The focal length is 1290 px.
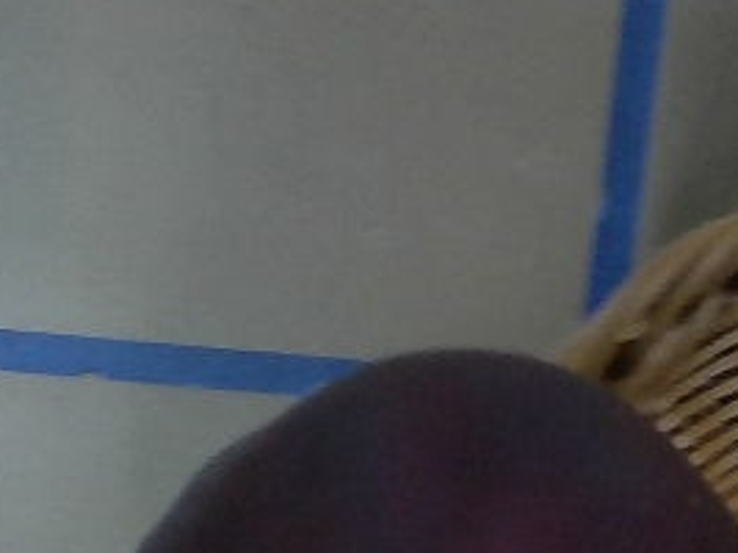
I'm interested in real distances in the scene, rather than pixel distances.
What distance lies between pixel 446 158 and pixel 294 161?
1.34 inches

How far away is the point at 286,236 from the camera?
29.1cm

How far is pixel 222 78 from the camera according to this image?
0.282 m

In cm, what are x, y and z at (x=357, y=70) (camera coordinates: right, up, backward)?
(-0.2, 4.6, -28.2)

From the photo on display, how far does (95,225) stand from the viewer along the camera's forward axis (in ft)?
0.952

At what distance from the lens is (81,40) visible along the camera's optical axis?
0.280 meters

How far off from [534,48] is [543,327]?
2.51 inches

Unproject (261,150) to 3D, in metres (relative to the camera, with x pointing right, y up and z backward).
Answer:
(-0.024, 0.028, -0.286)

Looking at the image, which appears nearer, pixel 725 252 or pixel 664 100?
pixel 725 252

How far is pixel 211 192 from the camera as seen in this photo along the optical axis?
0.288 meters

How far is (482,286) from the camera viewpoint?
29.4cm

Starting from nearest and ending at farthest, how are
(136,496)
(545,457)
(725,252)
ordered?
(545,457), (725,252), (136,496)

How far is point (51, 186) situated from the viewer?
288mm

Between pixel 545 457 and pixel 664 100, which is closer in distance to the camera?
pixel 545 457

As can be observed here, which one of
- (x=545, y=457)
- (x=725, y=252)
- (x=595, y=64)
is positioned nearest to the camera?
(x=545, y=457)

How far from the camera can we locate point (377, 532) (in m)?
0.139

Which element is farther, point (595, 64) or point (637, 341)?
point (595, 64)

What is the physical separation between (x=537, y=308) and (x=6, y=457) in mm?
128

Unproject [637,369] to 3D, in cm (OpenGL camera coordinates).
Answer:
(4.5, -1.6, -22.1)

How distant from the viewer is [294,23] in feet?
0.916

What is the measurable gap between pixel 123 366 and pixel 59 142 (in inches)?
2.11
